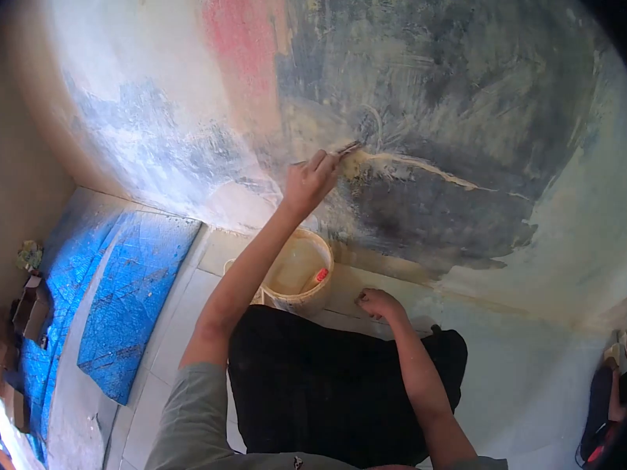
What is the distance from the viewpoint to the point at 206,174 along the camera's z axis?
23.34 inches

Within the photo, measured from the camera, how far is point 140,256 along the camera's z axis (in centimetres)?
76.3

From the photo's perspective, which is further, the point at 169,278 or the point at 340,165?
the point at 169,278

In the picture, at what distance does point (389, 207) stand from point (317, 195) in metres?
0.179

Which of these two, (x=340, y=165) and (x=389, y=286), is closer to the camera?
(x=340, y=165)

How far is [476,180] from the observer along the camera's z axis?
0.342 m

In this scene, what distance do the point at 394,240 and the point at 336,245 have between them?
0.170 meters

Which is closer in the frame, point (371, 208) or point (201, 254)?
point (371, 208)

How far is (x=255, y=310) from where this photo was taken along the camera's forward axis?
0.519 meters

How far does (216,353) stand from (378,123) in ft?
1.346

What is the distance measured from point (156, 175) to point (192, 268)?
0.350 metres

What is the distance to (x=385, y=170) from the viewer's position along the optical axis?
0.408m

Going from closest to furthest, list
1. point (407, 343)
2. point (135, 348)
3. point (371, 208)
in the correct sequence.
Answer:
1. point (407, 343)
2. point (371, 208)
3. point (135, 348)

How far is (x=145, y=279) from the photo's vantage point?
2.311 ft

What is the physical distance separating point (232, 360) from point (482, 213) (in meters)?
0.603

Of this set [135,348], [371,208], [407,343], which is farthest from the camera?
[135,348]

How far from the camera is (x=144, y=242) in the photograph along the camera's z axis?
2.614 feet

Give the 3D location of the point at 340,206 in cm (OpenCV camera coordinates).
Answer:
(5.9, -6.3, 53.1)

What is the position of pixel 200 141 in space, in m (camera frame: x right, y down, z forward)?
(-0.261, -0.222, 0.491)

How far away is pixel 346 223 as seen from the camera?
0.574 metres

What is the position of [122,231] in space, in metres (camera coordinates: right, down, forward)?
(-0.850, -0.022, 0.829)

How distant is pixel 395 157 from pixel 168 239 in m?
0.809

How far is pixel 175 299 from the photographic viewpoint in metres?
0.681
